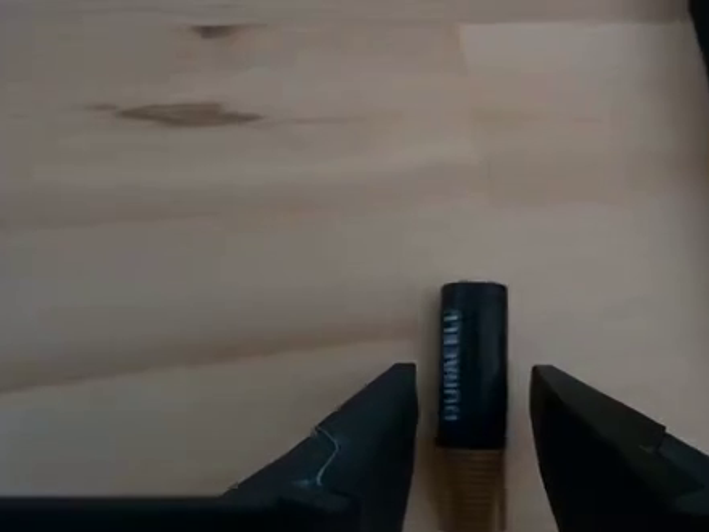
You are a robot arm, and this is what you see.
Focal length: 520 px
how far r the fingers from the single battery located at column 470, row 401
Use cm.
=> 1.1 cm
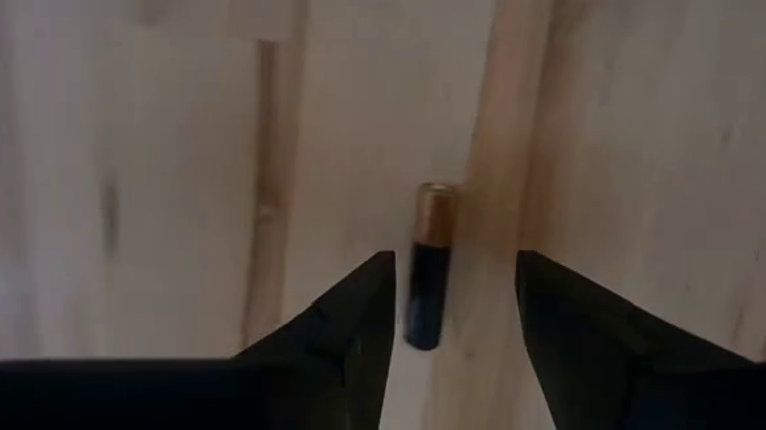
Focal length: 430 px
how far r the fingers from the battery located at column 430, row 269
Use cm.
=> 0.6 cm
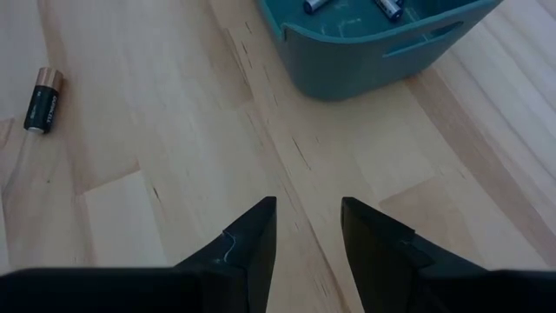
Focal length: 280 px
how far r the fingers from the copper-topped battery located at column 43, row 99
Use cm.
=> 21.2 cm
